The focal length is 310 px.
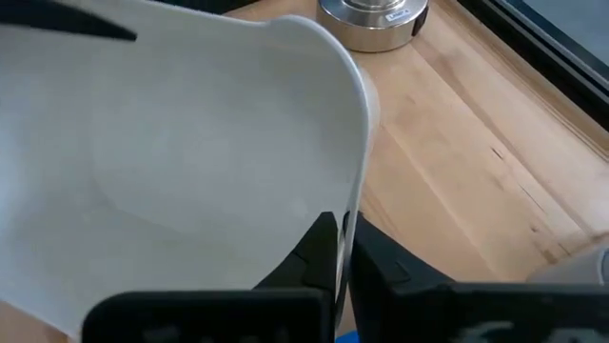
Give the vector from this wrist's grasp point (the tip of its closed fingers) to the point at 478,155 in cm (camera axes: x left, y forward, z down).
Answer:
(-15.0, 18.3, -3.5)

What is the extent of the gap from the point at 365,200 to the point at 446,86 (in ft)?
0.534

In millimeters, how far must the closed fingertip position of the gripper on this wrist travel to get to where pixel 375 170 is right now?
189

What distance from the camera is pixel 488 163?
0.288m

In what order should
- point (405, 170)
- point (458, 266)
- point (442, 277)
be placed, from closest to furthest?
point (442, 277)
point (458, 266)
point (405, 170)

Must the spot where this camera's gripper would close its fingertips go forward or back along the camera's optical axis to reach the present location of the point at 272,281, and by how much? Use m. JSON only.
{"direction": "back", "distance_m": 0.049}

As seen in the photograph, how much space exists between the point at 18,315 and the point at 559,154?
48.8 centimetres

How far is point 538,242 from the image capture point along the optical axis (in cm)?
25.3

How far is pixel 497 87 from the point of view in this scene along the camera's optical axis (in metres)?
0.328

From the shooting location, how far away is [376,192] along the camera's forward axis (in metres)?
0.280

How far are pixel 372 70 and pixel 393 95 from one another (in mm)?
42

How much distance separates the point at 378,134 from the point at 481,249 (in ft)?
0.446

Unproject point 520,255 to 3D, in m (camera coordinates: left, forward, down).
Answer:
(-0.173, 0.249, 0.068)

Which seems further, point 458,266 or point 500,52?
point 500,52

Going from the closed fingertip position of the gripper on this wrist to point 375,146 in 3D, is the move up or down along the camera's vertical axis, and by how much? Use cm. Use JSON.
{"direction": "up", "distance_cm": 4.4}

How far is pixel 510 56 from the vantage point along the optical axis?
34.6 centimetres

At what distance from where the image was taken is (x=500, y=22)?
35.9cm

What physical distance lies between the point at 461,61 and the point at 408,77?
0.218 ft

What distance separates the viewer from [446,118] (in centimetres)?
31.3

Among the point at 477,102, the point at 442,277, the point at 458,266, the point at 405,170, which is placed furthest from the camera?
the point at 477,102

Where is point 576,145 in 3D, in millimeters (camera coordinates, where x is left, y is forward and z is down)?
(-255, 292, -26)

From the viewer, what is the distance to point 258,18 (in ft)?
1.303

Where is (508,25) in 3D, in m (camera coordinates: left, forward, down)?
(-0.230, 0.353, -0.170)

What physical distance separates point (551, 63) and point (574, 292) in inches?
15.38

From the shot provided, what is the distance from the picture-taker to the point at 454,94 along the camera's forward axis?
327mm

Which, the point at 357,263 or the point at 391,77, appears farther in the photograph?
the point at 391,77

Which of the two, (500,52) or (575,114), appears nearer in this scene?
(575,114)
